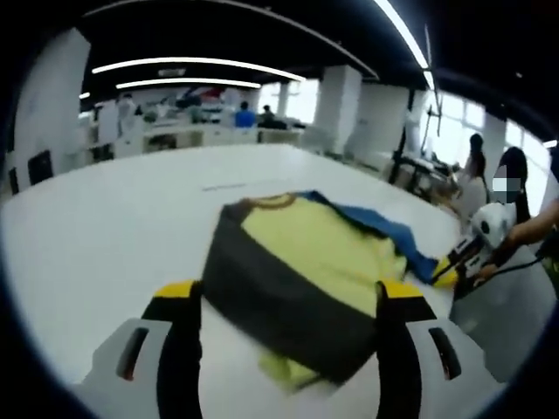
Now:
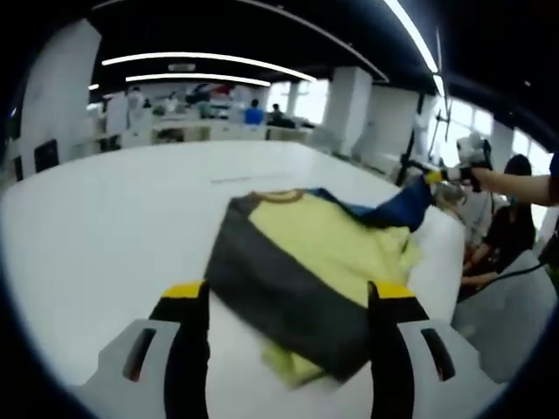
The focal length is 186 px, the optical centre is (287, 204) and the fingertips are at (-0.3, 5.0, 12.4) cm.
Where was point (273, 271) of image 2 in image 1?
[267, 278]
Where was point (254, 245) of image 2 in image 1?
[248, 254]
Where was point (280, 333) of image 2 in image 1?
[275, 339]
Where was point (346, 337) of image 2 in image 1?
[342, 342]
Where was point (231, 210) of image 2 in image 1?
[224, 218]
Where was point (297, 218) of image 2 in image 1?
[290, 223]
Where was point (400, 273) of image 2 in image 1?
[395, 275]
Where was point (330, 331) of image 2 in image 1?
[325, 336]
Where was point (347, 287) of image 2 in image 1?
[341, 292]
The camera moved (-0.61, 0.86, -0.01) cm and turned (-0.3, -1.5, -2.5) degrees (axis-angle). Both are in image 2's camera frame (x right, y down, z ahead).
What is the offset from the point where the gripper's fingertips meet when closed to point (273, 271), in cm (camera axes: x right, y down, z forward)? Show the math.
Match in image 1: (267, 278)
Lens distortion: small
With the camera's turn undone = (267, 278) rotated by (0.3, 1.5, 2.5) degrees = (269, 276)
Shift in y = 276 - 271 = 5 px, too small to triangulate
Depth by eye ~ 22.5 cm
Right of the camera ~ -1.7 cm
Down from the camera ~ 8.4 cm
Offset = (right, down, depth) - fingertips = (-1.7, 8.4, 22.5) - (-0.3, 5.0, 12.4) = (-1.4, 3.4, 10.1) cm
Is that point where the fingertips would close? no
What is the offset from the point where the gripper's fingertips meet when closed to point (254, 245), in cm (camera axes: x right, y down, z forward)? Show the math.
Match in image 1: (248, 254)
Lens distortion: small
With the camera's turn undone = (248, 254) rotated by (0.3, 1.5, 2.5) degrees = (251, 251)
Shift in y = 251 - 245 = 6 px, too small to triangulate
Depth by eye ~ 26.4 cm
Right of the camera ~ -4.7 cm
Down from the camera ~ 6.0 cm
Offset = (right, down, depth) - fingertips = (-4.7, 6.0, 26.4) - (-0.3, 5.0, 12.4) = (-4.4, 1.0, 14.0) cm
Is that point where the fingertips would close? no
